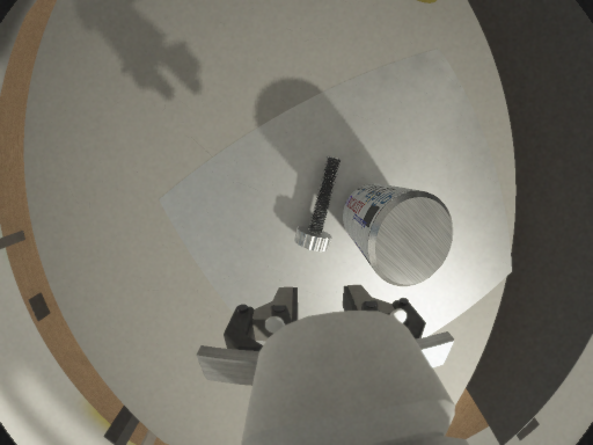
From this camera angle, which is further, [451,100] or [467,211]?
[467,211]

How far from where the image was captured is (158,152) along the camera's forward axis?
24.0 cm

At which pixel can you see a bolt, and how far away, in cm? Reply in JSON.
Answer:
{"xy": [320, 212], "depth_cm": 22.6}

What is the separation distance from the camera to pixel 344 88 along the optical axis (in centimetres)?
21.9

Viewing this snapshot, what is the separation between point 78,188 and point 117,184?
120 millimetres

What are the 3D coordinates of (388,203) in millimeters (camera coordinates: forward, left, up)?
(140, -62, 13)

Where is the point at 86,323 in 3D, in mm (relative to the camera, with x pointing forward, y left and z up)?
(323, 508, -245)

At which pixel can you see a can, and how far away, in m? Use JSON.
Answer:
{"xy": [399, 232], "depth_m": 0.141}

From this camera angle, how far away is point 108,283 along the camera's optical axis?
0.288 metres

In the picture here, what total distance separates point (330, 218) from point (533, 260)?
60.3 cm

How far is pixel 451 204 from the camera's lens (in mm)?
243

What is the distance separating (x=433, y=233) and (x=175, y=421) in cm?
77.2

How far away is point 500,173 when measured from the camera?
0.752ft

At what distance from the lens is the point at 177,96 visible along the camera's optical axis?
0.224 m

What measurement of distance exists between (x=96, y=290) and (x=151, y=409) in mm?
437

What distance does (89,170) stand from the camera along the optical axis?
0.806 ft

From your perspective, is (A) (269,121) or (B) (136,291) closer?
(A) (269,121)

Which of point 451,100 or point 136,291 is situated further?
point 136,291

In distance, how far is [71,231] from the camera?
27.1 cm
